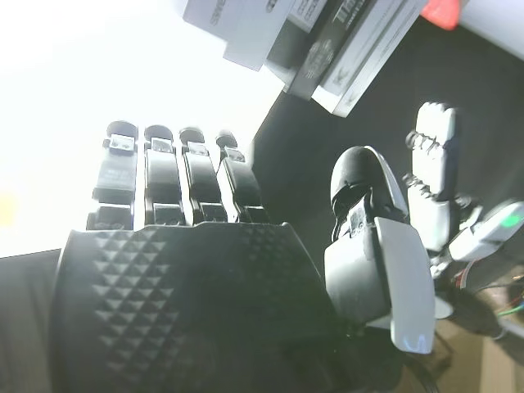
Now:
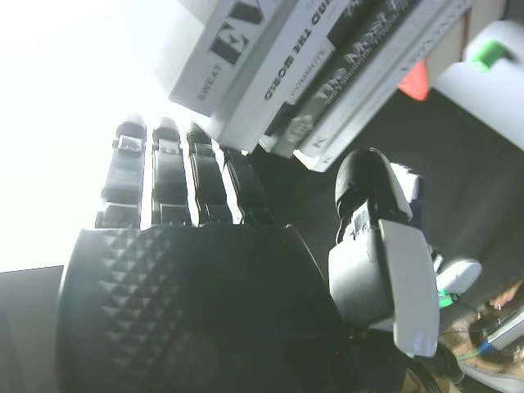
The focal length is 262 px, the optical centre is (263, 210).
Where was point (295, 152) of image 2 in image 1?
[314, 93]
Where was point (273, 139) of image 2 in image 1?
[290, 75]
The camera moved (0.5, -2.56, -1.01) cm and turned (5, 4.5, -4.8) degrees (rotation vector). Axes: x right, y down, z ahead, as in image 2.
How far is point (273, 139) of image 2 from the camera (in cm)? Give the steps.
In image 1: (290, 75)
Lens distortion: small
With the camera's turn undone = (290, 75) rotated by (-5, -4.5, 4.8) degrees = (278, 105)
Parallax in y = 105 - 139 = -34 px
Pixels from centre = 105 - 210 = -105 px
Depth = (focal length * move down - pixels from centre * move ahead) / parallax = (262 * (-2.56) - (-105) * (-1.01)) / (-34) = (-670.72 - 106.05) / (-34) = -776.77 / (-34) = 22.8 cm
